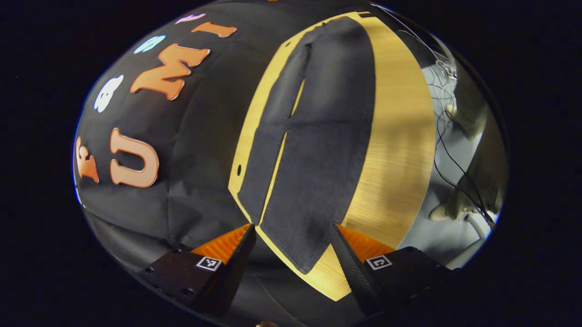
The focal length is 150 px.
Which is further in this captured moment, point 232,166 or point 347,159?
point 232,166

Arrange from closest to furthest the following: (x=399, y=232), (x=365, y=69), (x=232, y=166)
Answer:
(x=399, y=232) < (x=365, y=69) < (x=232, y=166)

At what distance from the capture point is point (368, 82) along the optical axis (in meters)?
0.18

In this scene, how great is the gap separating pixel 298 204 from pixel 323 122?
186 mm

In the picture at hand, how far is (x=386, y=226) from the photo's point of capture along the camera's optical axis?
5.26 inches

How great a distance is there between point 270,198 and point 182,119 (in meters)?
0.57

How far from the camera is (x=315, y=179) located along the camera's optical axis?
25.2 cm

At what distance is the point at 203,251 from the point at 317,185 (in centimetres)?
20.7

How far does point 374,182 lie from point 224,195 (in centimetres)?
81.8

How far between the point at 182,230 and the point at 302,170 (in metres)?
0.80

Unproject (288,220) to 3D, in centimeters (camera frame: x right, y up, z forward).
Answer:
(-0.2, -13.0, 28.8)

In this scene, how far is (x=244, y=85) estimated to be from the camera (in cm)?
63.9

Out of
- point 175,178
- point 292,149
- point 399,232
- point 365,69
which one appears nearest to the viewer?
point 399,232

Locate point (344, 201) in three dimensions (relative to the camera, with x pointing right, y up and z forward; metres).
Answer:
(0.079, -0.057, 0.195)

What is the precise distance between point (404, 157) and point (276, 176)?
29.1 centimetres

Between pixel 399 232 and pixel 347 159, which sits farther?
pixel 347 159

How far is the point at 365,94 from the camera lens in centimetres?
18.5

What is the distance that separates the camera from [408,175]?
12.7cm

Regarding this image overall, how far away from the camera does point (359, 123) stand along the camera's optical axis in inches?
7.63

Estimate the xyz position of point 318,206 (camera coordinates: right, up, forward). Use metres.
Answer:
(0.048, -0.077, 0.232)

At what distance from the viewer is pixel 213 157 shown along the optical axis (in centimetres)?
68.8

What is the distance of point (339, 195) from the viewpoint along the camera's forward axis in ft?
0.67

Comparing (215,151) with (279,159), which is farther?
(215,151)
